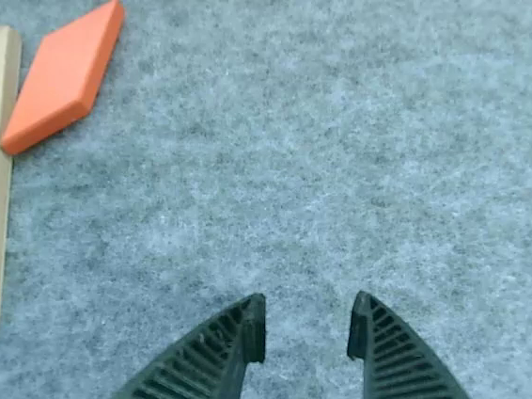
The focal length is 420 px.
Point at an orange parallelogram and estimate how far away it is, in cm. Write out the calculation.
Pixel: (66, 75)
Edge pixels: (32, 64), (98, 91)
Size in pixels = sqrt((98 - 32)^2 + (91 - 64)^2) = 71 px
Physical size: about 2.7 cm
Depth = focal length * physical size / size in pixels = 420 * 2.7 / 71 = 16.0 cm
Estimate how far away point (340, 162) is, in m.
0.159
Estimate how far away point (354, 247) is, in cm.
15.0
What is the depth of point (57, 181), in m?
0.163
